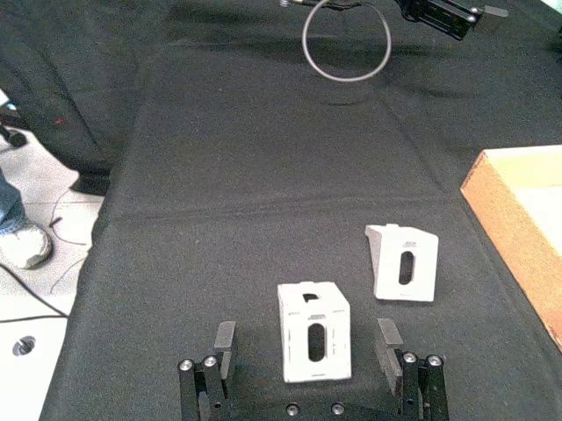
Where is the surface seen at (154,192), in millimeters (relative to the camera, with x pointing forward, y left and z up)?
(260, 95, 14)

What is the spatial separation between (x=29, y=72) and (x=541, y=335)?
3.695 feet

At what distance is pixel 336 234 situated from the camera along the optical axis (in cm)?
24.2

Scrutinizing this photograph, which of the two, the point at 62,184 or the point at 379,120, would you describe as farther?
the point at 62,184

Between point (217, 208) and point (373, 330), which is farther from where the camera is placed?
point (217, 208)

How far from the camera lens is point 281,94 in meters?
0.350

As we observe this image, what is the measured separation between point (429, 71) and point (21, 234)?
3.807 feet

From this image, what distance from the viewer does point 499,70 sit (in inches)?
15.84

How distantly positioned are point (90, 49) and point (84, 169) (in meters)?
0.411

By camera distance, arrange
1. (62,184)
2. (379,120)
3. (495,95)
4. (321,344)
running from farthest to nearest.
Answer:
1. (62,184)
2. (495,95)
3. (379,120)
4. (321,344)

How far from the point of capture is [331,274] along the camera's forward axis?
222 mm

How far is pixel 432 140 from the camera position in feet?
1.026

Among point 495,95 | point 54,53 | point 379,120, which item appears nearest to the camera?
point 379,120

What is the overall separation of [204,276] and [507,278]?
0.646 ft

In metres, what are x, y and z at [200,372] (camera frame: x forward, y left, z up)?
(0.130, 0.030, -0.061)

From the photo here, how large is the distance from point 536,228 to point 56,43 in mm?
1037

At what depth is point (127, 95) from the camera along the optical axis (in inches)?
37.84

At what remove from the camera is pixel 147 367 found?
0.597 ft

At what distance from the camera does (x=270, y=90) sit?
35.2cm

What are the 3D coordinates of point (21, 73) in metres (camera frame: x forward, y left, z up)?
(0.870, 0.657, 0.351)

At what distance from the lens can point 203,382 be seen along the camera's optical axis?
0.432ft

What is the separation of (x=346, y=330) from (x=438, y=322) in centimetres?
6.7

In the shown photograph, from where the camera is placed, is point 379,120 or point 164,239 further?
point 379,120
